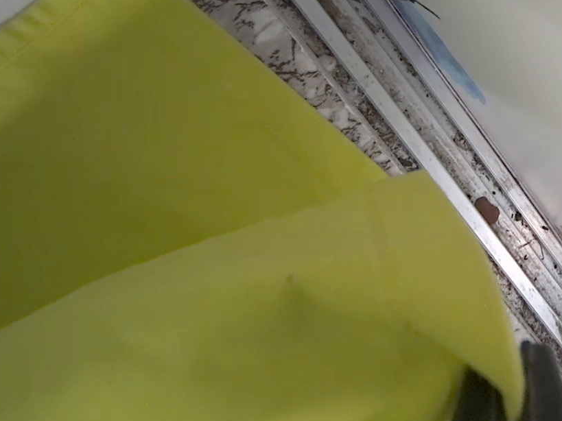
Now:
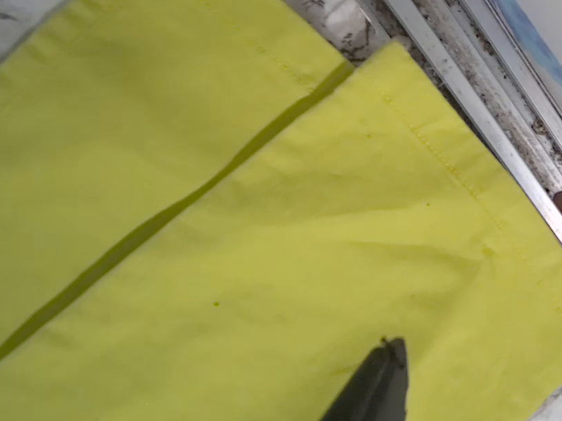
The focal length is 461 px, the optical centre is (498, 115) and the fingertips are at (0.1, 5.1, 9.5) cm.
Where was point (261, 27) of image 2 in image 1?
[192, 42]
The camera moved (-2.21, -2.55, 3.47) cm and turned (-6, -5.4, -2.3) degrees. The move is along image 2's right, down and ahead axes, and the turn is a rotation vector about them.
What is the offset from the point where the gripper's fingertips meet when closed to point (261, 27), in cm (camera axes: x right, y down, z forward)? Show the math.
Same point in image 1: (192, 42)
Lens distortion: small
Corrected for the turn = (192, 42) rotated by (6, 5.4, 2.3) degrees = (249, -14)
Disparity in y = -14 − 27 = -41 px
Pixels from centre = -14 − 115 = -129 px
Depth = (focal length × move down − pixels from centre × move ahead) / disparity = (461 × (-2.55) − (-129) × 3.47) / (-41) = (-1175.55 − (-447.63)) / (-41) = -727.92 / (-41) = 17.8 cm
Right of the camera ≈ -9.1 cm
Down from the camera ≈ -3.2 cm
From the fingertips = (right, down, depth) − fingertips = (-9.1, -3.2, 17.8) − (0.1, 5.1, 9.5) = (-9.2, -8.3, 8.3) cm
Between the fingers? no
